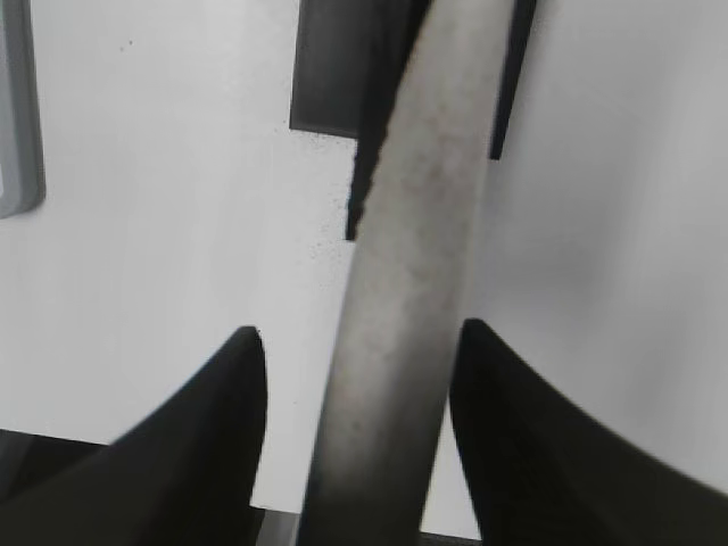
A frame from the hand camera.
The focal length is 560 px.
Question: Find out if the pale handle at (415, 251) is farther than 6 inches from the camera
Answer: No.

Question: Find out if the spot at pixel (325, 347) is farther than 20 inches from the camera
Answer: No.

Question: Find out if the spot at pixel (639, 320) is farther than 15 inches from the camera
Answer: No.

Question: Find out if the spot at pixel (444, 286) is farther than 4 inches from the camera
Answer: No.

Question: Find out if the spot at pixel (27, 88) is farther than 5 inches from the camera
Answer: Yes.

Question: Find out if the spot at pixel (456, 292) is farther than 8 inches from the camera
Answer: No.

